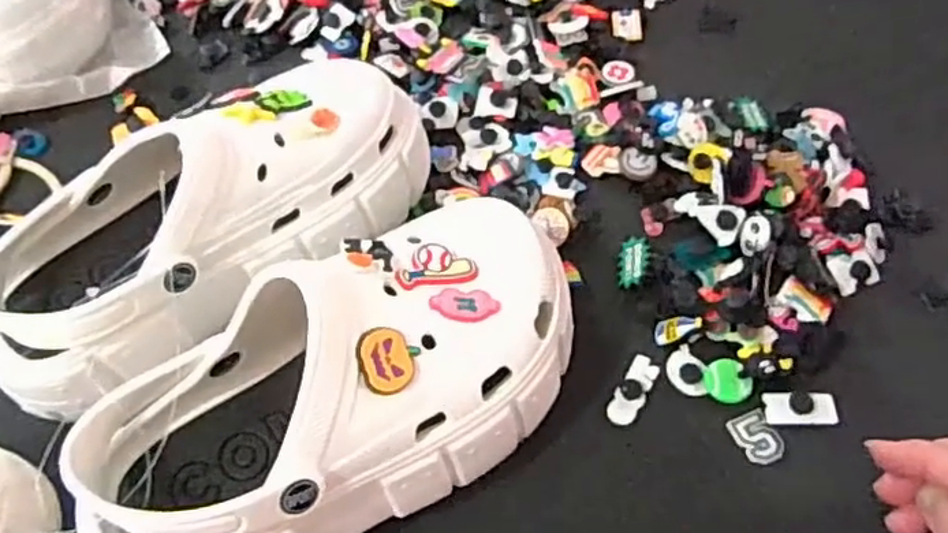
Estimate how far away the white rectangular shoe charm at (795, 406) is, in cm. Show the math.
Edges: (763, 409), (837, 409)
Physical span ≈ 3.6 cm
Span in the image = 837 - 763 = 74 px
Focal length ≈ 790 px
Distance from the camera = focal length · physical span / span in the image = 790 · 3.6 / 74 = 38.4 cm
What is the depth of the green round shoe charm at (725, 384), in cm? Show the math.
Edges: (703, 382), (754, 382)
Physical span ≈ 2.6 cm
Span in the image = 754 - 703 = 51 px
Distance from the camera = focal length · physical span / span in the image = 790 · 2.6 / 51 = 40.3 cm
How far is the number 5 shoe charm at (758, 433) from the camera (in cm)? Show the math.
Edges: (741, 414), (773, 463)
Physical span ≈ 2.9 cm
Span in the image = √((773 - 741)² + (463 - 414)²) = 59 px
Distance from the camera = focal length · physical span / span in the image = 790 · 2.9 / 59 = 38.8 cm
